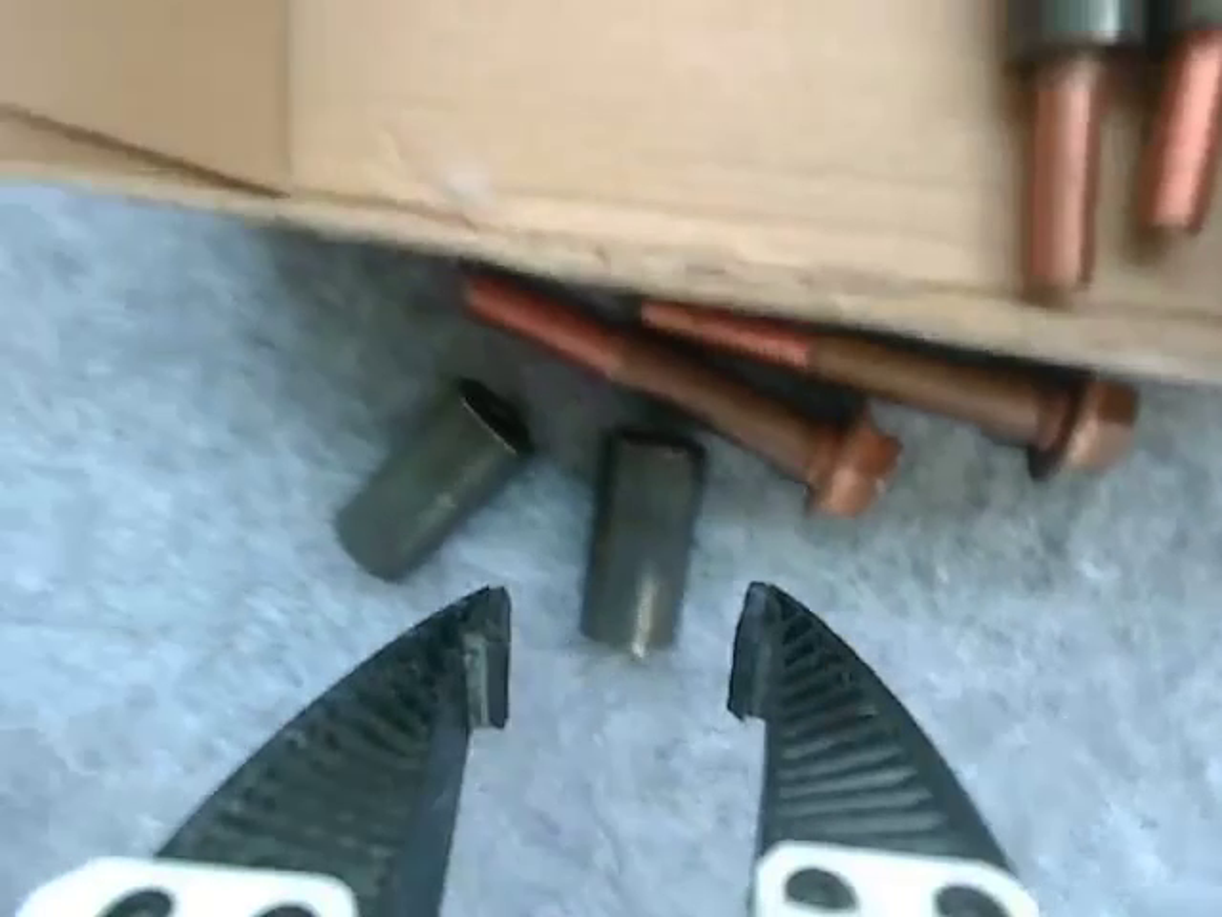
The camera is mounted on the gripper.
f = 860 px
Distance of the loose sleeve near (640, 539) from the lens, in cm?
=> 15.3 centimeters
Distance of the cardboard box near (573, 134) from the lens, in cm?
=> 14.4 centimeters
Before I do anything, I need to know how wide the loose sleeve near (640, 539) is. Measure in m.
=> 0.018 meters
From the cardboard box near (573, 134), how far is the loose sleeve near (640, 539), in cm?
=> 7.0 centimeters
